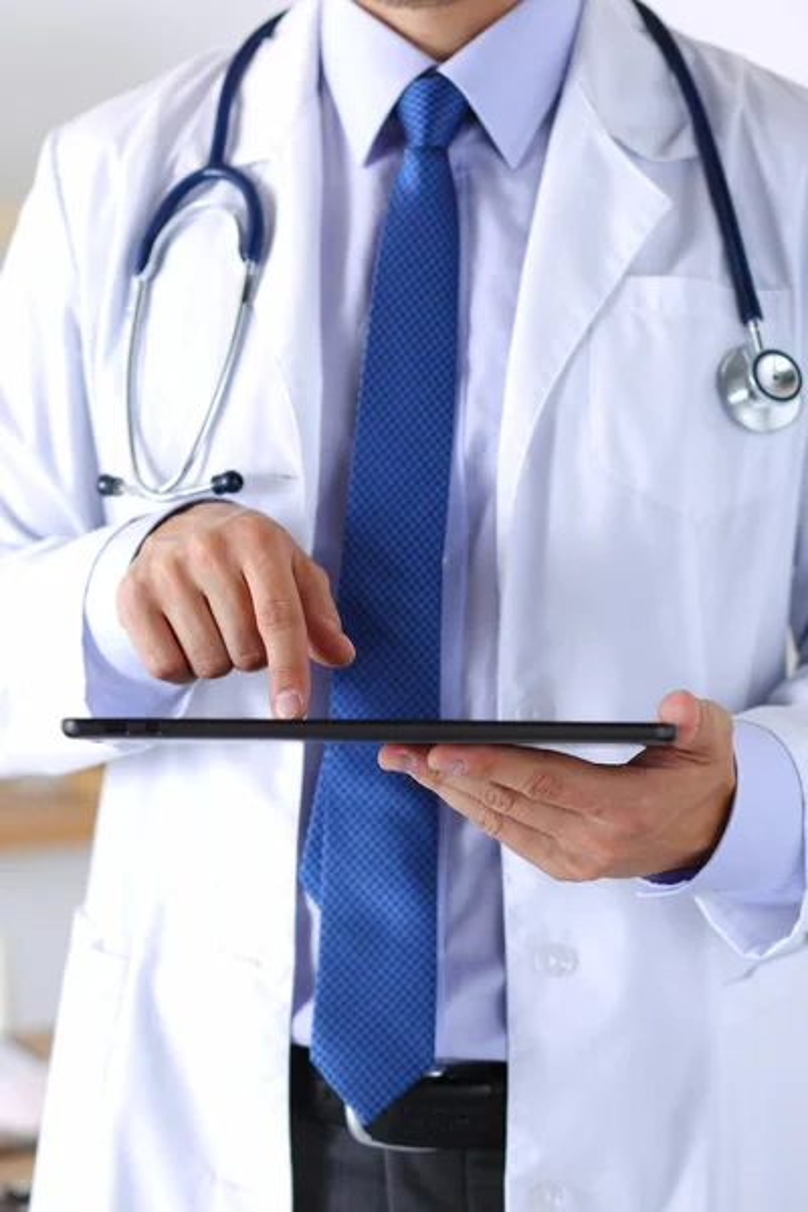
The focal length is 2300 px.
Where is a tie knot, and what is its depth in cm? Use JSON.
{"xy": [431, 112], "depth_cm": 114.5}
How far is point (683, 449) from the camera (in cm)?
111.5
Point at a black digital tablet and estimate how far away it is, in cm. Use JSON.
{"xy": [384, 730], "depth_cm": 87.0}
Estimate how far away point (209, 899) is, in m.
1.109
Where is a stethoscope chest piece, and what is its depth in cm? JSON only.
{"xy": [760, 388], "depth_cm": 109.8}
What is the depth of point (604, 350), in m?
1.127
